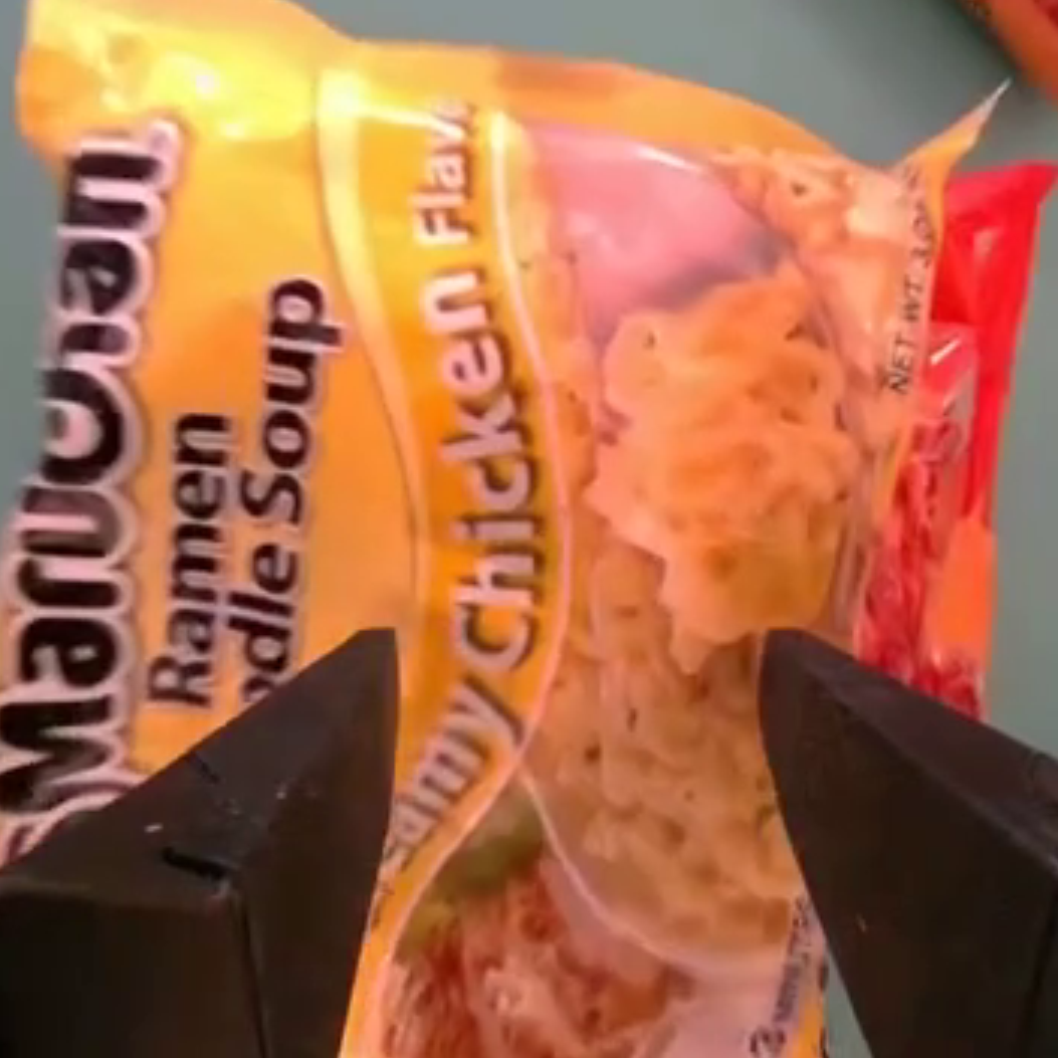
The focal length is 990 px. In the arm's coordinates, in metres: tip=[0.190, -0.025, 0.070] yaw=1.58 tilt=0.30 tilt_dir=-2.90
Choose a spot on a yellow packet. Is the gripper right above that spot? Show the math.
Yellow packet: at (456, 492)
Where the gripper would land: (612, 684)
Error right in the image ~ -0.018 m
Error up in the image ~ 0.021 m
Image right, in the arm's axes = (cos(yaw), sin(yaw)) = (cos(1.58), sin(1.58)) = (-0.009, 1.000)
Image up, in the arm's axes = (-sin(yaw), cos(yaw)) = (-1.000, -0.009)
Move = error right * image right + error up * image up = -0.018 * (-0.009, 1.000) + 0.021 * (-1.000, -0.009) = (-0.021, -0.018) m
Target = tip + move = (0.190, -0.025) + (-0.021, -0.018) = (0.169, -0.043) m
Length of the move = sqrt((-0.021)**2 + (-0.018)**2) = 0.028 m
Lined up (within 0.02 m)? 0.028 >= 0.02, so no
